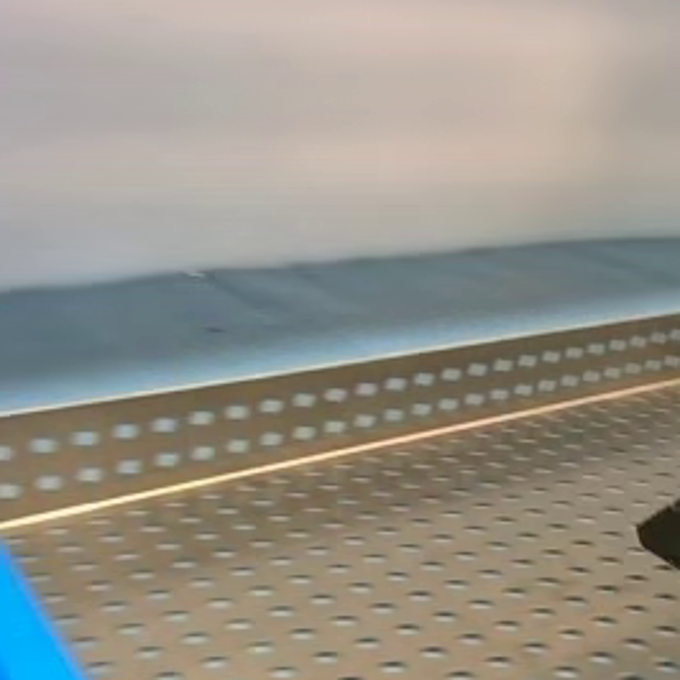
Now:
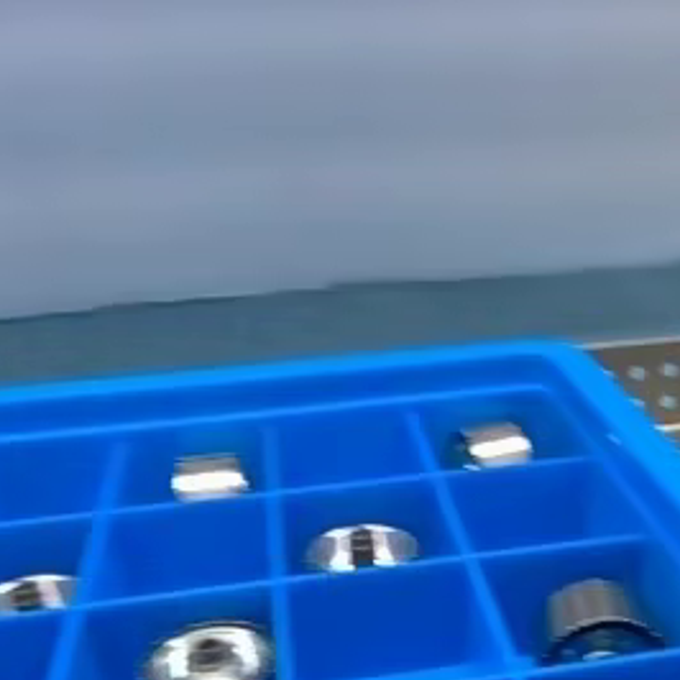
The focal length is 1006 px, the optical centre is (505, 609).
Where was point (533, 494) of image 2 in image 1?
out of view
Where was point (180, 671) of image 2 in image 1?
out of view
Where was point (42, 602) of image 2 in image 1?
out of view
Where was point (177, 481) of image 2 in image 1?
out of view
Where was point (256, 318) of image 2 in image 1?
out of view
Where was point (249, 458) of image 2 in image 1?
out of view
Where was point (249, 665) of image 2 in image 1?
out of view
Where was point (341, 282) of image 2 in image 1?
out of view
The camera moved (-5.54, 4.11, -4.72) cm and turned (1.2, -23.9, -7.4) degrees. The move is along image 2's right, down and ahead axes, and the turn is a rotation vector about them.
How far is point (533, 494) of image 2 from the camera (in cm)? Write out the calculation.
Same point in image 1: out of view, so can't triangulate
Depth by eye: about 32.1 cm
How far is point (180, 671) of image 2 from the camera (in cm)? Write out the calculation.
Same point in image 1: out of view, so can't triangulate
Depth by eye: about 24.3 cm
